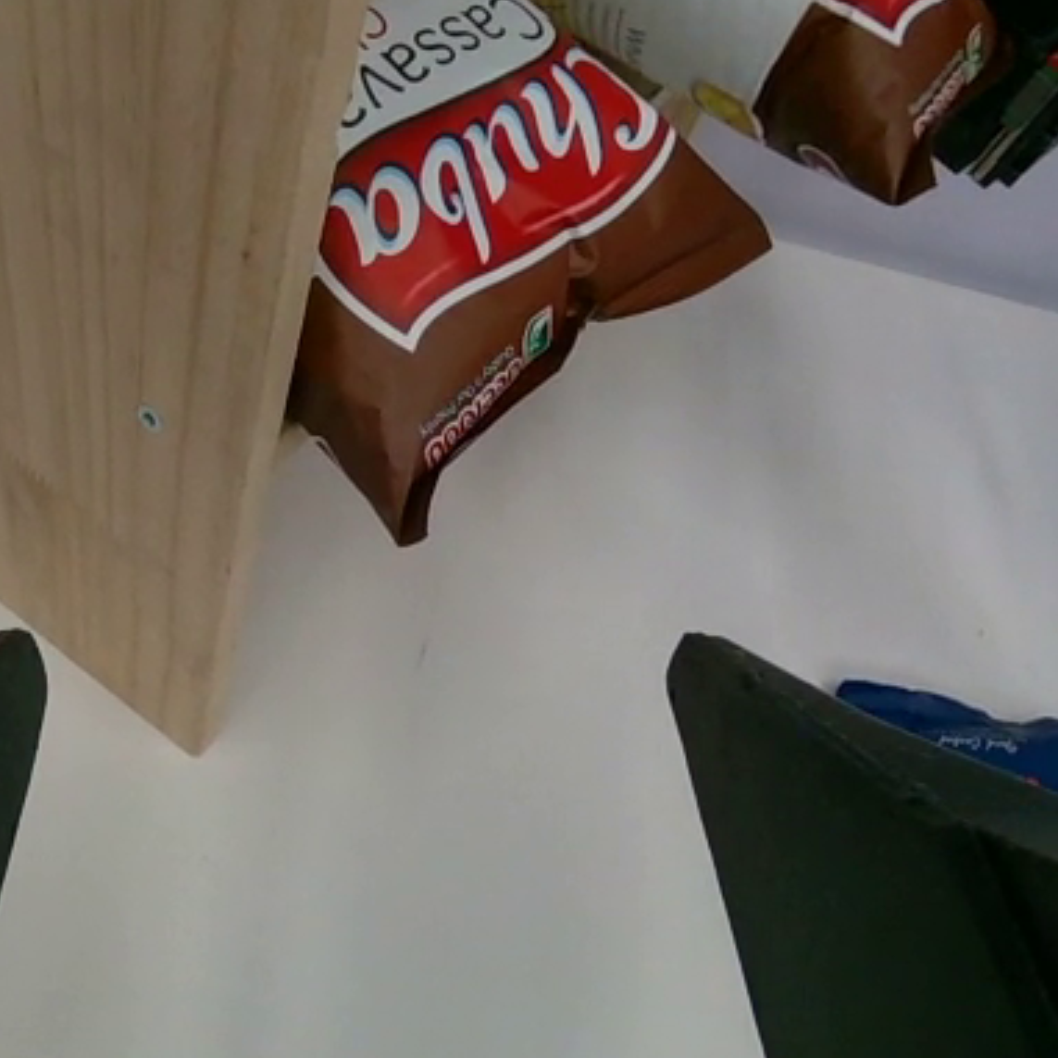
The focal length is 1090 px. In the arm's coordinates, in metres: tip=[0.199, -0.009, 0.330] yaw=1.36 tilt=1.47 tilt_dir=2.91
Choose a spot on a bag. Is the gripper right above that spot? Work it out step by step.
Bag: at (515, 204)
Where the gripper would land: (208, 1049)
Gap right in the image ≈ 0.052 m
Gap up in the image ≈ 0.178 m
Image right, in the arm's axes = (cos(yaw), sin(yaw)) = (cos(1.36), sin(1.36)) = (0.209, 0.978)
Image up, in the arm's axes = (-sin(yaw), cos(yaw)) = (-0.978, 0.209)
Move = gap right × image right + gap up × image up = 0.052 × (0.209, 0.978) + 0.178 × (-0.978, 0.209) = (-0.163, 0.088) m
Goal = tip + move = (0.199, -0.009) + (-0.163, 0.088) = (0.036, 0.079) m
Length of the move = √((-0.163)² + 0.088²) = 0.185 m
Lined up (within 0.02 m)? 0.185 ≥ 0.02, so no
